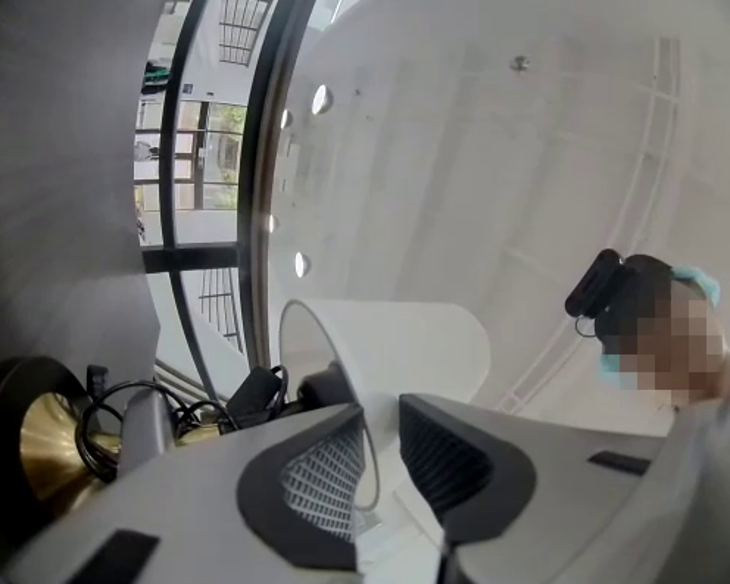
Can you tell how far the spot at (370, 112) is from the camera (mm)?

3669 millimetres.

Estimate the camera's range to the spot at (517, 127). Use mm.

1896 millimetres.

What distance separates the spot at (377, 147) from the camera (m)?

3.73 metres.

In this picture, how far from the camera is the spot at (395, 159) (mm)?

3501 millimetres.

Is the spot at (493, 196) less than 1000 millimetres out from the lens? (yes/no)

No.

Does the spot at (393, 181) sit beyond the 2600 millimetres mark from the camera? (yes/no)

Yes.

